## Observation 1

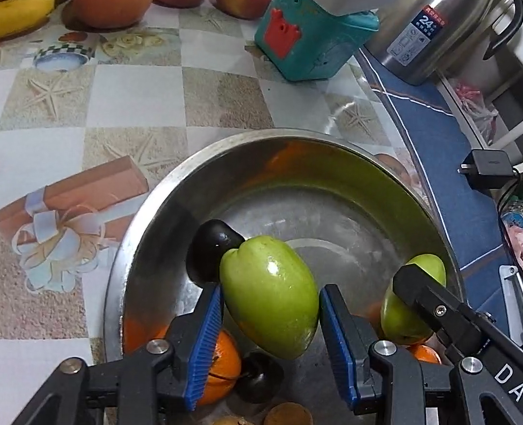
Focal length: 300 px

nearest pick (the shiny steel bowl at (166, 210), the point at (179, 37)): shiny steel bowl at (166, 210)
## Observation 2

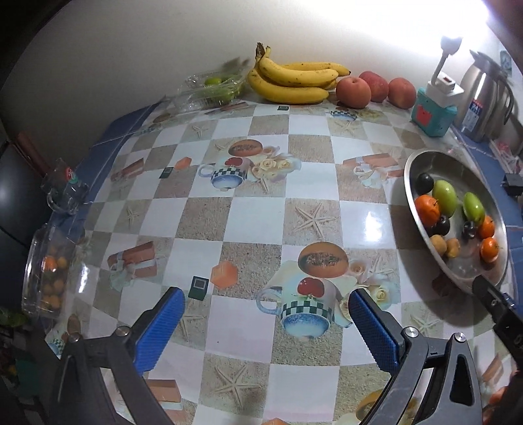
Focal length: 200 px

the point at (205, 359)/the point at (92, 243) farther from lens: point at (92, 243)
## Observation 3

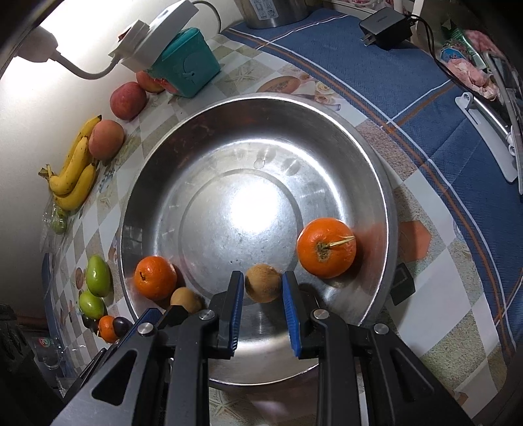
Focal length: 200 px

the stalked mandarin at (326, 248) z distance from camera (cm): 10.4
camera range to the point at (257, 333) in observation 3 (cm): 13.6
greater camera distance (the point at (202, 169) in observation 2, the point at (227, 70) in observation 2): point at (227, 70) in observation 2
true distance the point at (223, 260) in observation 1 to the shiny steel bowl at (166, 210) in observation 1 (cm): 3.6
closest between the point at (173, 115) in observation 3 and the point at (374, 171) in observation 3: point at (374, 171) in observation 3
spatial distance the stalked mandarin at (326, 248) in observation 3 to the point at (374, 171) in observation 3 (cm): 5.5
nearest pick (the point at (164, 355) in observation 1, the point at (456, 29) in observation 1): point at (164, 355) in observation 1
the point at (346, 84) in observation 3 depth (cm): 15.3
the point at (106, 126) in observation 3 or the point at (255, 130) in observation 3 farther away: point at (106, 126) in observation 3
